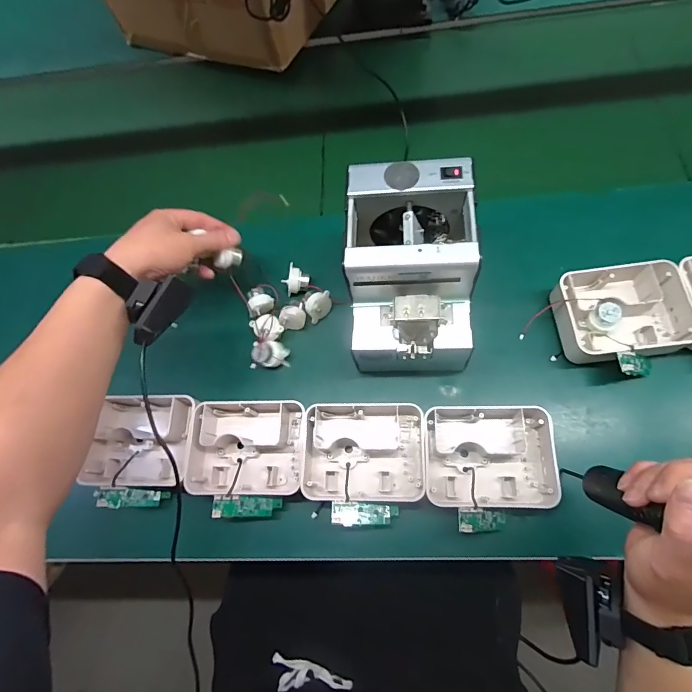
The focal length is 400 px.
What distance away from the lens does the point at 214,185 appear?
672 millimetres

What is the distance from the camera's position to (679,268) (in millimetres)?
424

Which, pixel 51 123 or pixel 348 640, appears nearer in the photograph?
pixel 348 640

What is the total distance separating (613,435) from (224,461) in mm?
431

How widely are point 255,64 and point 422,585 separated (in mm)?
850

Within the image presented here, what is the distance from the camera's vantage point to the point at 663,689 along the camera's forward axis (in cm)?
26.7

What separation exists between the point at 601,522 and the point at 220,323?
0.516m

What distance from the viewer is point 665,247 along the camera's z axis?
1.479ft

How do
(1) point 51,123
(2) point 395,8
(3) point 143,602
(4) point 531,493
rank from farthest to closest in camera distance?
(3) point 143,602, (1) point 51,123, (2) point 395,8, (4) point 531,493

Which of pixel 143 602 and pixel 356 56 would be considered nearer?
pixel 356 56

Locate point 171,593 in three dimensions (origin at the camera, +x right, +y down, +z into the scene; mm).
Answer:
(-524, 746, 1208)

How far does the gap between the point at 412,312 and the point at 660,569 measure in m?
0.264

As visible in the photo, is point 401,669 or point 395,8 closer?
point 401,669

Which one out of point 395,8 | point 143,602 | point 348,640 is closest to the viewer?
point 348,640

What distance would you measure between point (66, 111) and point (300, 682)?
115.8 cm

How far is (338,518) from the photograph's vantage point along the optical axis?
39.5cm

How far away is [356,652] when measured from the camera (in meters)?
0.455

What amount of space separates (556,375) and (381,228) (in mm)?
259

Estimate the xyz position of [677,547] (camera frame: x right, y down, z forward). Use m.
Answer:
(0.192, 0.116, 0.220)

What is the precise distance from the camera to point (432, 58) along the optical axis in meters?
0.752

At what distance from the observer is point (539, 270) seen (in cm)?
48.2

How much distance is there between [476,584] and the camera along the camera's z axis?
0.486 meters

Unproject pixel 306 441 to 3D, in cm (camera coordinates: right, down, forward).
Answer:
(-4.2, 10.3, 43.1)
